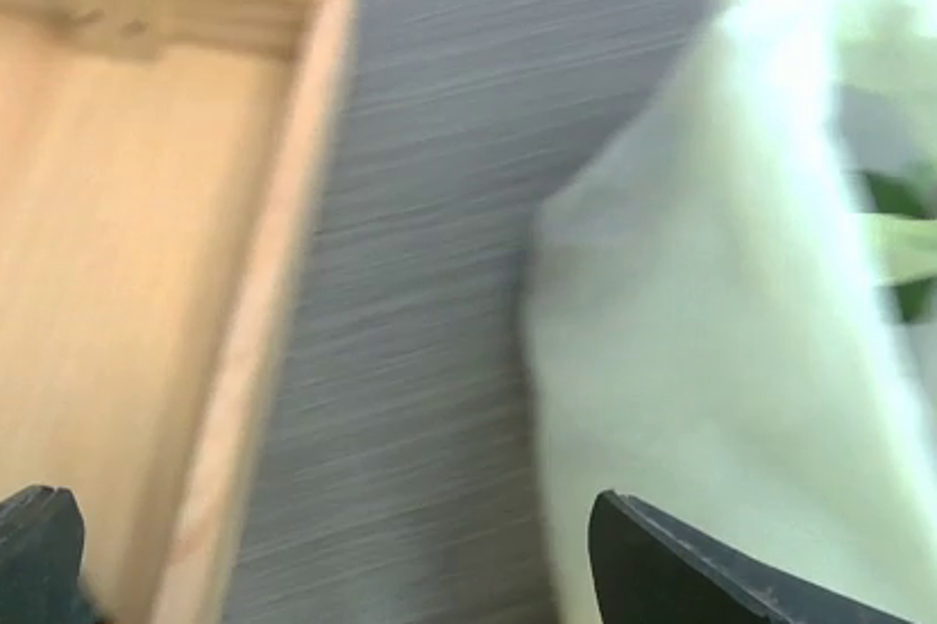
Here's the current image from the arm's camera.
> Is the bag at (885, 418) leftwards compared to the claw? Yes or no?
no
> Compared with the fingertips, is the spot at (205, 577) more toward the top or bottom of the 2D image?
bottom
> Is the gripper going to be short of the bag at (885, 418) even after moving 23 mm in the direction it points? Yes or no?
yes
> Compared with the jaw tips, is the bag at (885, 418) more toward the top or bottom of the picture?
top
